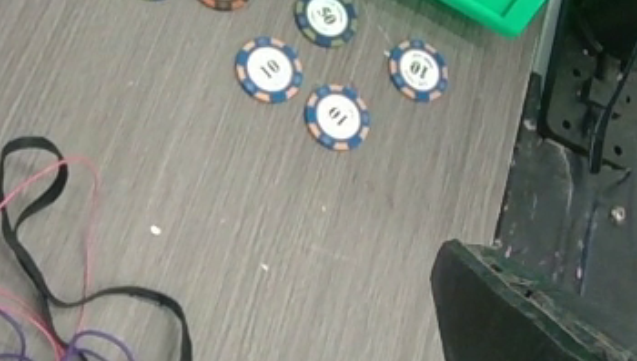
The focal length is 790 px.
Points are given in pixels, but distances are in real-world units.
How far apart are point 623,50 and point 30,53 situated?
14.74 inches

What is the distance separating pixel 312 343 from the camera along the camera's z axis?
0.425 metres

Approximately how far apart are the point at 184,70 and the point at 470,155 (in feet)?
0.605

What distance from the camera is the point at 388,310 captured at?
0.448 m

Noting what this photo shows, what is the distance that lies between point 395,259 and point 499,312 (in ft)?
1.114

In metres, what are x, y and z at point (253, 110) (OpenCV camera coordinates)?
(-0.038, -0.040, 0.448)

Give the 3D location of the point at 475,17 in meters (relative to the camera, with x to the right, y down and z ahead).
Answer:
(0.095, -0.101, 0.496)

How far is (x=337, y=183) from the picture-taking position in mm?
457

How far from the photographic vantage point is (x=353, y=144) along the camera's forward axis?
0.465m

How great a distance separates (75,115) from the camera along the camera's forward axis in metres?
0.406

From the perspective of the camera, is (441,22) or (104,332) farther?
(441,22)

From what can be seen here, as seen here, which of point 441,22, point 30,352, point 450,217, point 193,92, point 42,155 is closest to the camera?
point 30,352

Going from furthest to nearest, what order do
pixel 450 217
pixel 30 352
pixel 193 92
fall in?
pixel 450 217, pixel 193 92, pixel 30 352

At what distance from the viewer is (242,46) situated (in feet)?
1.498

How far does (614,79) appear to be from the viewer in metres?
0.542

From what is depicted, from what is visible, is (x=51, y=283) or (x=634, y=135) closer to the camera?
(x=51, y=283)

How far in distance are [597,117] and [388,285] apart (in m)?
0.191

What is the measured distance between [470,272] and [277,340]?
0.297 metres

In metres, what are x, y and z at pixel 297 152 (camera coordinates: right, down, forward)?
(-0.013, -0.016, 0.452)

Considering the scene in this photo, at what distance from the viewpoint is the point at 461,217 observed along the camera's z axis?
0.484 meters

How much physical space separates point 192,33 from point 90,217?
0.124 m

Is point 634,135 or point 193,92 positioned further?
point 634,135

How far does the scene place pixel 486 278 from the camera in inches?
4.97
